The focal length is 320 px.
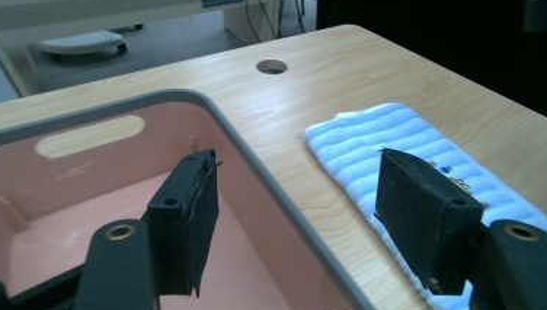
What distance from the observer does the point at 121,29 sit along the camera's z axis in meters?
1.936

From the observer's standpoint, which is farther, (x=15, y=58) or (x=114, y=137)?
(x=15, y=58)

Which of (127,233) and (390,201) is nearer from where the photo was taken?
(127,233)

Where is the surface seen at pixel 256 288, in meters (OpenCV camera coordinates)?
(-0.013, 0.101, 0.237)

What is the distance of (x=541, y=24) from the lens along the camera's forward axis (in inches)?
9.40

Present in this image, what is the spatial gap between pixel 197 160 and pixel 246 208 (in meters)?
0.161

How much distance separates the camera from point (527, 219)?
281mm

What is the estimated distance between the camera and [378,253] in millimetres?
266

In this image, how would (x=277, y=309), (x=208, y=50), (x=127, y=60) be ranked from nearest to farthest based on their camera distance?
(x=277, y=309)
(x=127, y=60)
(x=208, y=50)

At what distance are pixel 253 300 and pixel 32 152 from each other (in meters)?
0.208

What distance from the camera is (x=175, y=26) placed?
202.0cm

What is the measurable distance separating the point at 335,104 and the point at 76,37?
1.737 meters

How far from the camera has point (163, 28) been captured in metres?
1.999

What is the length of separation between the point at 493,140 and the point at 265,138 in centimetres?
27.4

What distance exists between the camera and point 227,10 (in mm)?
1947

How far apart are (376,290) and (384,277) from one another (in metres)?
0.014

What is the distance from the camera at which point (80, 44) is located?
160.0 cm

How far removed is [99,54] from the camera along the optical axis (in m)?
1.712

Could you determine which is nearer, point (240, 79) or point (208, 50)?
point (240, 79)

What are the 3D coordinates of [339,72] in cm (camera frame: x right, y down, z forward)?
(10.2, -12.9, 49.3)

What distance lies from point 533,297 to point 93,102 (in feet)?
1.522

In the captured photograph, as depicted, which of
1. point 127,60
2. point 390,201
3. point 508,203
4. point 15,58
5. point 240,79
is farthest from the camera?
point 127,60

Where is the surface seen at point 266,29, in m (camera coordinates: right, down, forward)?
(-0.035, -0.654, 1.644)
